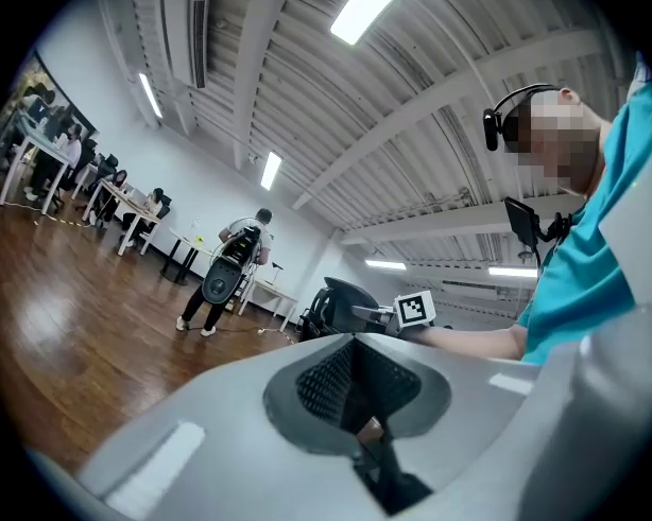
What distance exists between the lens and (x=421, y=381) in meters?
0.052

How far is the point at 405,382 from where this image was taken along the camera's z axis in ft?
0.194

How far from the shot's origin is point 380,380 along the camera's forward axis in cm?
7.3

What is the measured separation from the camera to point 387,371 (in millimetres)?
70

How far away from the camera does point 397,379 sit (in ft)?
0.207
